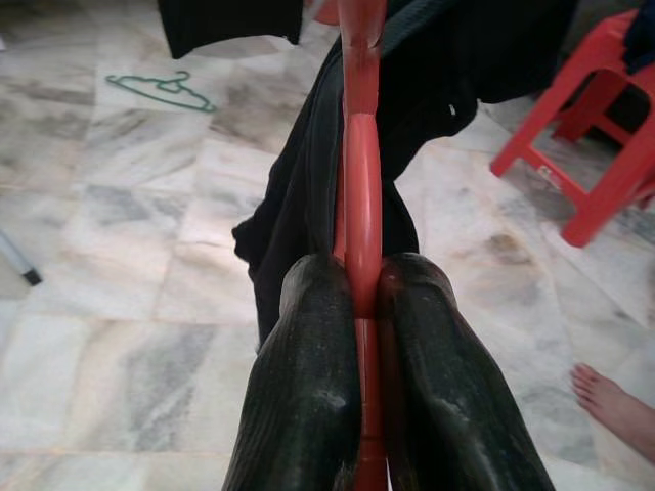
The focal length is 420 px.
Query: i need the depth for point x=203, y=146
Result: 1143 mm.
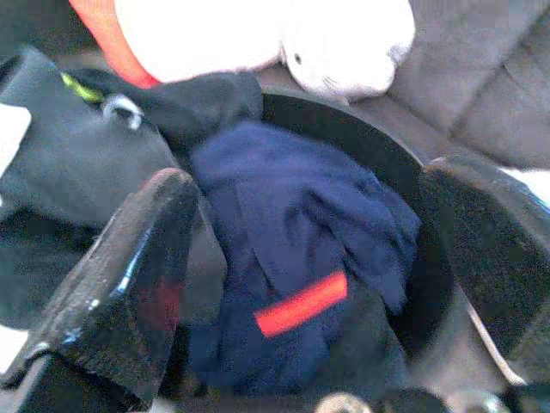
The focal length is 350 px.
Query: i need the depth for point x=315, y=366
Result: 203 mm.
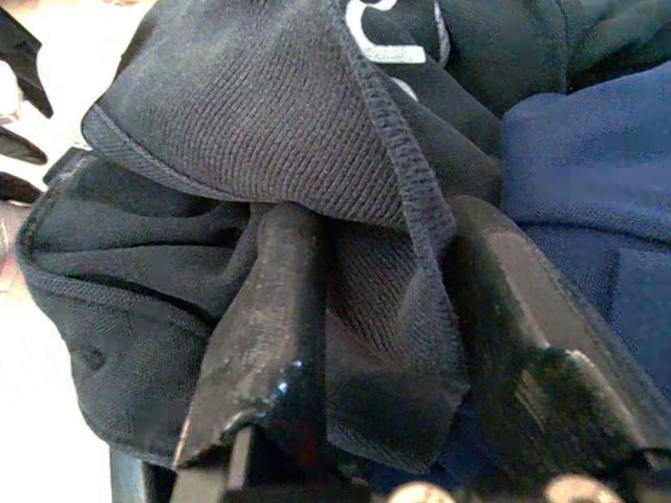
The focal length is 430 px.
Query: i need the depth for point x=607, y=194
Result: 96 mm.
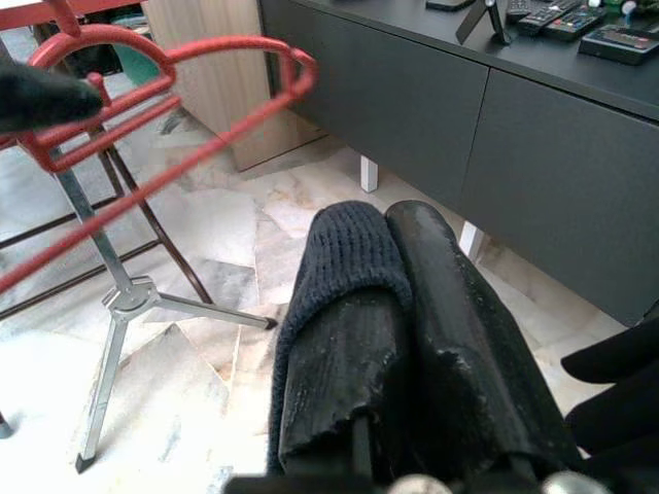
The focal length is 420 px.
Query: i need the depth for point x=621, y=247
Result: 612 mm.
